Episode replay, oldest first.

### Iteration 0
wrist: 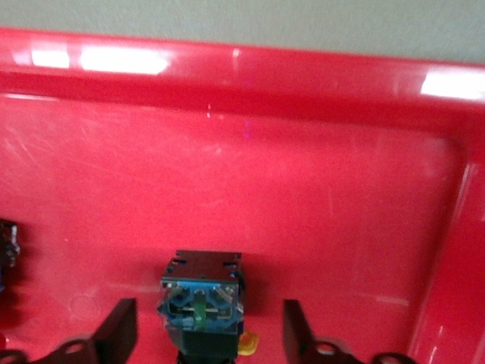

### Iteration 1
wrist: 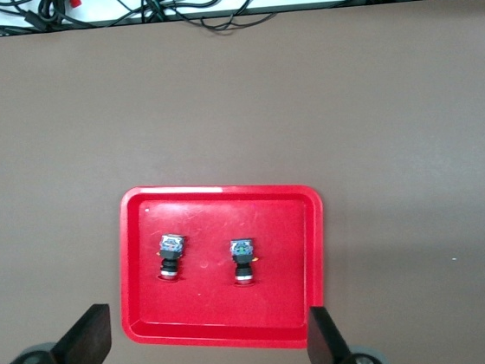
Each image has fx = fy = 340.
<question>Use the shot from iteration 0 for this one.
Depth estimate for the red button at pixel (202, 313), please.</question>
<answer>14 cm</answer>
